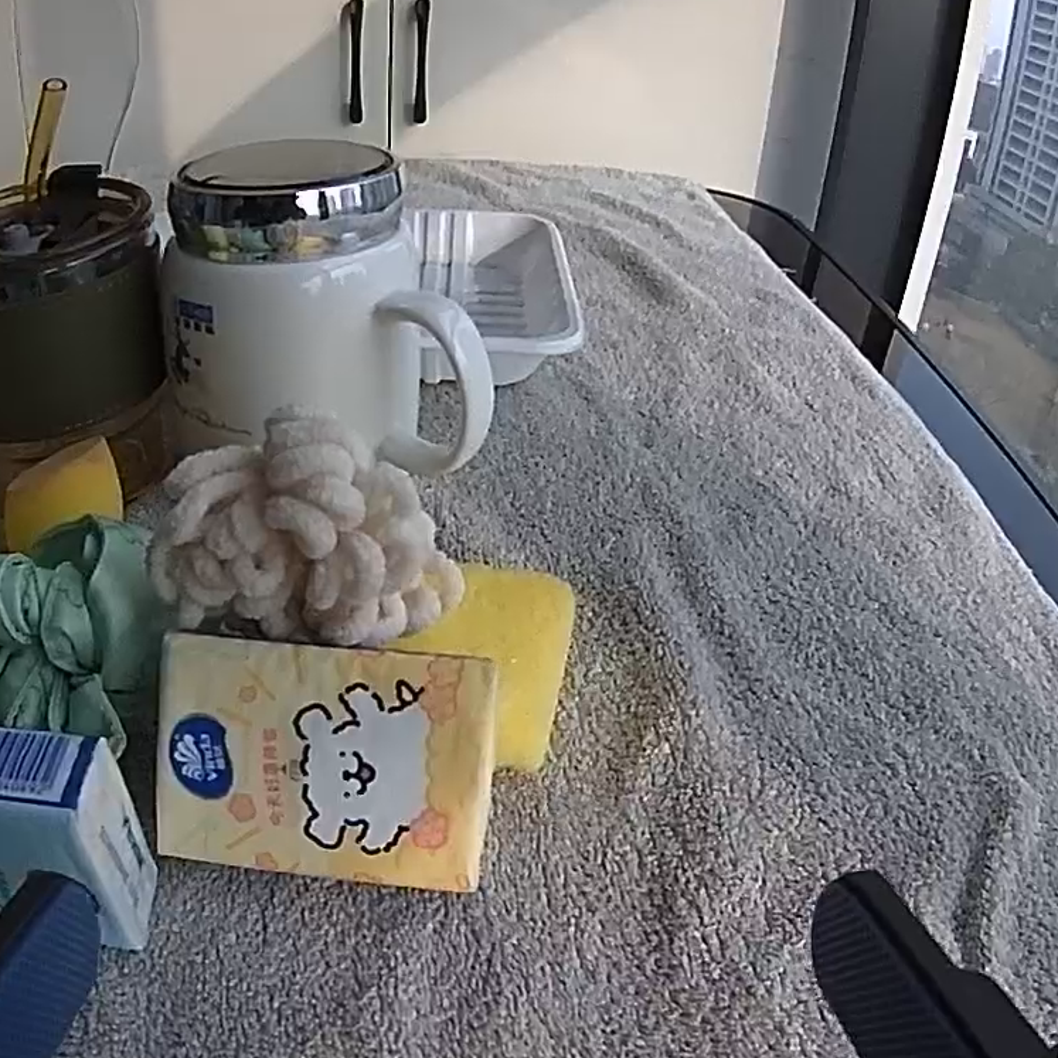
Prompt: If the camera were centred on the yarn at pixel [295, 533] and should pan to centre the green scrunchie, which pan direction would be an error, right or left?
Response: right

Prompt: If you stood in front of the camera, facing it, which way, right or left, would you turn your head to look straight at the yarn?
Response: right

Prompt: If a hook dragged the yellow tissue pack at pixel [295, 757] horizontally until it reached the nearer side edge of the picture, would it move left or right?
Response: left

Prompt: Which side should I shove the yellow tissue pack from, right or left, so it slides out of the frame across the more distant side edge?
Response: left

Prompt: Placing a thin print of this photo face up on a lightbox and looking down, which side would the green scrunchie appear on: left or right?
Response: left

